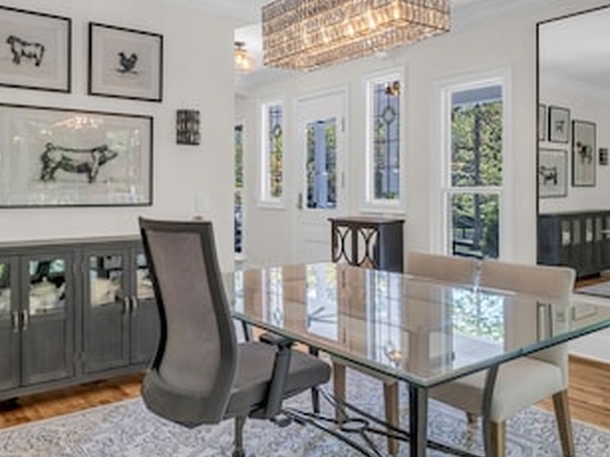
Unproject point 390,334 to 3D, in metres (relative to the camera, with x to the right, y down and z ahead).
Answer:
(0.29, 0.34, 1.94)

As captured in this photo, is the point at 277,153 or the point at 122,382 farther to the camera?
the point at 277,153

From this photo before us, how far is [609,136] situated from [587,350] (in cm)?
149

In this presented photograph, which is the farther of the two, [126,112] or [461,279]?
[126,112]

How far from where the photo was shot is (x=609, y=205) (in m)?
3.83

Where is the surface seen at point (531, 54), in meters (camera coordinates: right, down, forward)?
(1.65, -1.26, 4.09)

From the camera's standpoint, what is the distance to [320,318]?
2195 mm

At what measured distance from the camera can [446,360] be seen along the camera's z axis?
1.64m

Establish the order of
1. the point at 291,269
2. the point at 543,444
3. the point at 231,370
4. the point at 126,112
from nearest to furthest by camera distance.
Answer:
the point at 231,370 → the point at 543,444 → the point at 291,269 → the point at 126,112

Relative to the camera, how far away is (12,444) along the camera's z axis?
3.04 metres

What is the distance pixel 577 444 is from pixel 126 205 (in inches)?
117

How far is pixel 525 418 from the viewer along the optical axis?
9.95 feet

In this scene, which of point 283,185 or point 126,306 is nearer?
point 126,306

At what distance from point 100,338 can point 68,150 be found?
1156mm

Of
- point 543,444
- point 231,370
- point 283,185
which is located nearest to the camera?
point 231,370

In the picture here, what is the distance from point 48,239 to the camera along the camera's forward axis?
3.75 meters

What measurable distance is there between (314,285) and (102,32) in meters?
2.25

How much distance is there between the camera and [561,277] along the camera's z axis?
2.46 metres

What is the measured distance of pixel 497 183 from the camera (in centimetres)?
444

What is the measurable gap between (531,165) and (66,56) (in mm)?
3168

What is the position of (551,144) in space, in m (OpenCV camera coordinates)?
(1.77, -0.60, 4.05)

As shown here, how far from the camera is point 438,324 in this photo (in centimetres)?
204

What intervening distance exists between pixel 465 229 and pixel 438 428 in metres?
2.13
